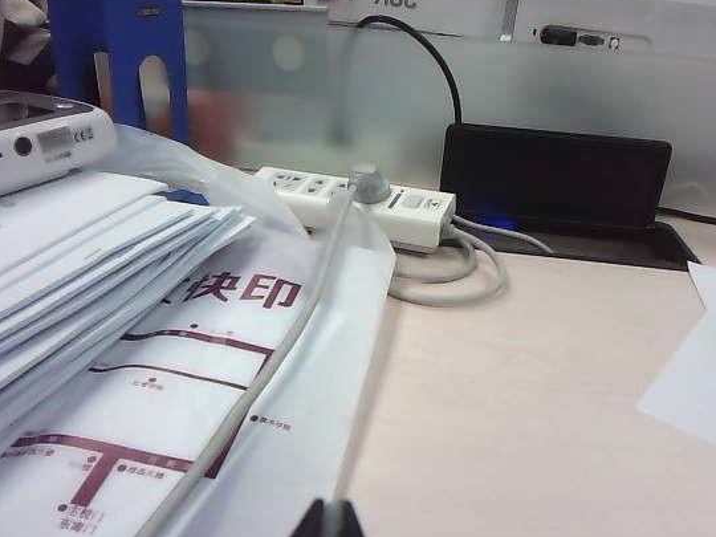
- I want the one farther from the camera, the white power strip or pixel (317, 45).
- Pixel (317, 45).
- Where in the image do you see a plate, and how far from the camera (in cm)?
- Not visible.
- Pixel (17, 487) or pixel (618, 77): which one is nearer the camera?
- Pixel (17, 487).
